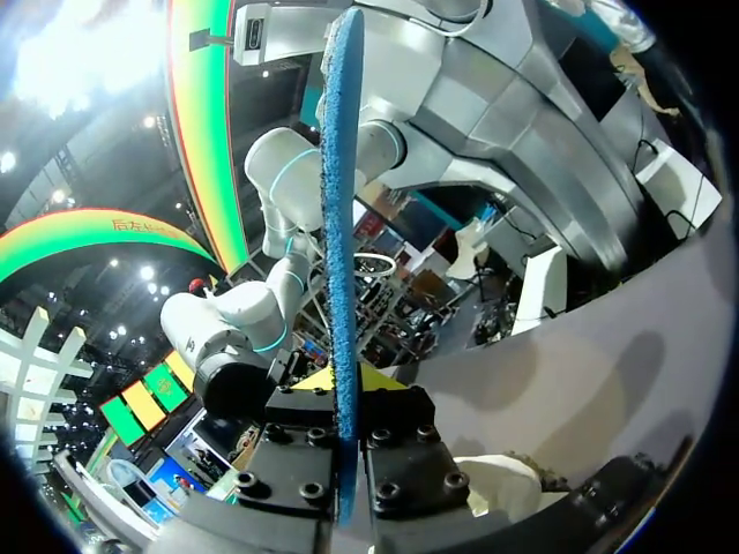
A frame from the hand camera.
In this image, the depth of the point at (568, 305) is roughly 20.1 inches.
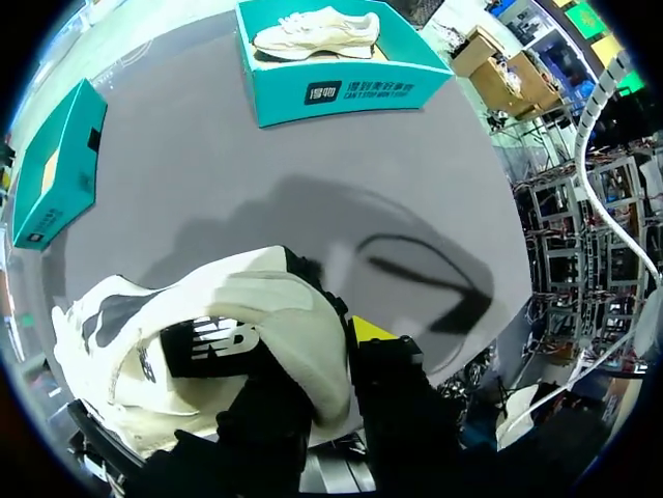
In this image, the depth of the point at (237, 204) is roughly 12.6 inches.
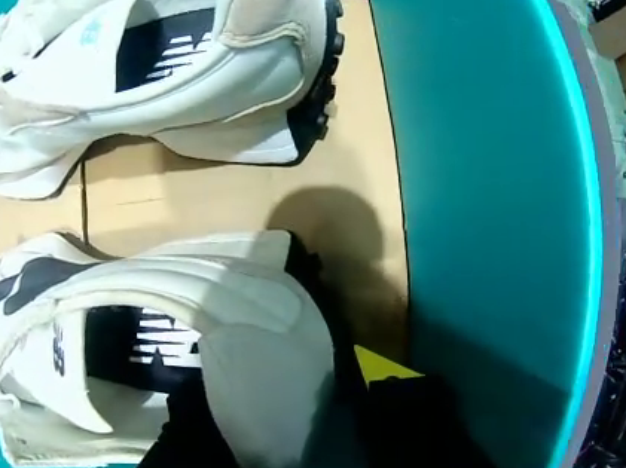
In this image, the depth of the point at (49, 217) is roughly 6.7 inches.
